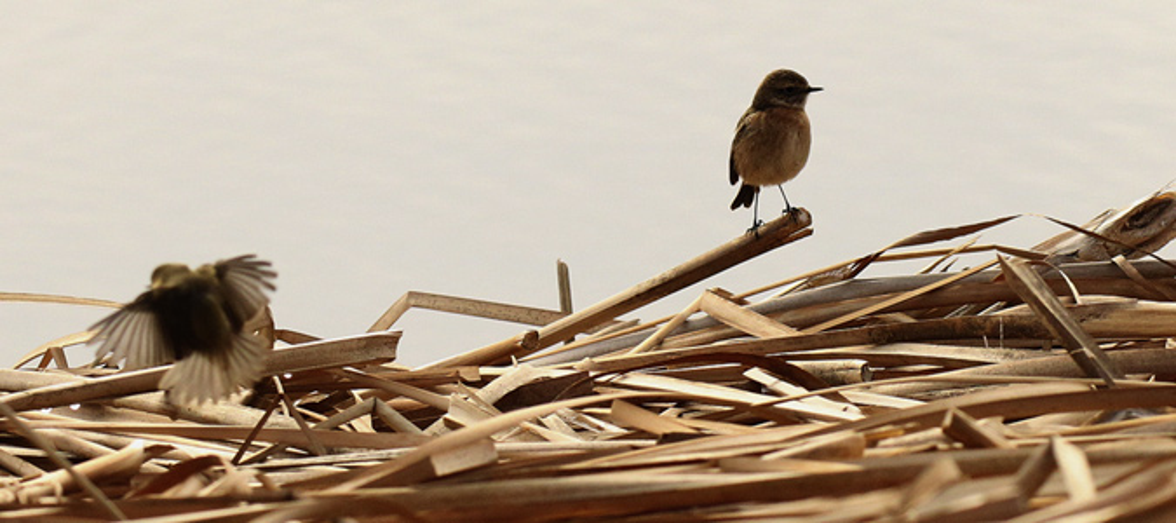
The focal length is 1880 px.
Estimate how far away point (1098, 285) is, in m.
1.457
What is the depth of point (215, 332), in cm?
96.3
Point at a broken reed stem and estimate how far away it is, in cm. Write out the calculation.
Pixel: (650, 288)
Opposite edges: (427, 365), (811, 218)
Apparent span = √((811 - 427)² + (365 - 218)²) = 411 px
Actual span ≈ 32.0 cm
Distance from the camera = focal length × actual span / apparent span = 1880 × 32.0 / 411 = 146.4 cm
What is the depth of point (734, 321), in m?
1.437
